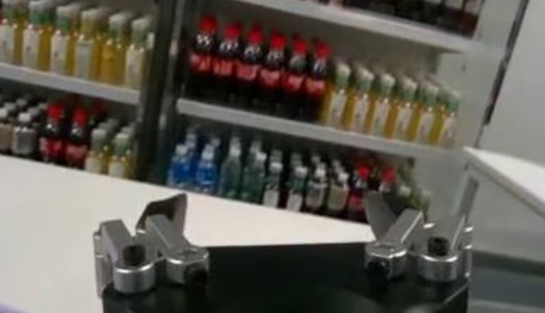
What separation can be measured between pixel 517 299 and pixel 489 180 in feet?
4.108

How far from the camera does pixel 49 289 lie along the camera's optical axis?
0.401 metres

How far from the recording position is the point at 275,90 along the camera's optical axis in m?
1.414

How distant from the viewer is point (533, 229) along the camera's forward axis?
7.503ft

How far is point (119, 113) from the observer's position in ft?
5.240

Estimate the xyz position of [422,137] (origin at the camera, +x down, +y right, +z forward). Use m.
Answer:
(-0.061, 0.479, 1.461)

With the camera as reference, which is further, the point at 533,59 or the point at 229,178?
the point at 533,59

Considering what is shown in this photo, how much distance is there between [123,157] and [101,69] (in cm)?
27.3

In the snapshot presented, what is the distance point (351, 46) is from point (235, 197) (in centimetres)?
69.2

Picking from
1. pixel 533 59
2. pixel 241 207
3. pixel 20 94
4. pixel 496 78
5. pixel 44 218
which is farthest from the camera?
pixel 533 59

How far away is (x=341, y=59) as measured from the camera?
5.040ft

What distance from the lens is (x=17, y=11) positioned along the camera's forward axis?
1.326 m

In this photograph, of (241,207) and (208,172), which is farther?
(208,172)

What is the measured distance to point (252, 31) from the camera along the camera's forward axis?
139.4 cm

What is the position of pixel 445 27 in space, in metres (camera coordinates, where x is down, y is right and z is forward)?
(-0.405, 0.541, 1.414)

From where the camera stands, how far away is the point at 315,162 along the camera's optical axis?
157.8cm

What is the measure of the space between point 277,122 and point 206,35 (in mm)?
331

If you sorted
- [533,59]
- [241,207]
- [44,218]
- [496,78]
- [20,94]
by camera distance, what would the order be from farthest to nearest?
[533,59], [20,94], [496,78], [241,207], [44,218]

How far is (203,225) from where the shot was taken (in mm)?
558

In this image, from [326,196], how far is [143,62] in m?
0.700

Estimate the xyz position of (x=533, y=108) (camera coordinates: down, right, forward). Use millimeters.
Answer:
(-220, 1191, 2061)

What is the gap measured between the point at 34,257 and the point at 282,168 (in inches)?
45.28

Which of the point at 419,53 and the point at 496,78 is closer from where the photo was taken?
the point at 496,78
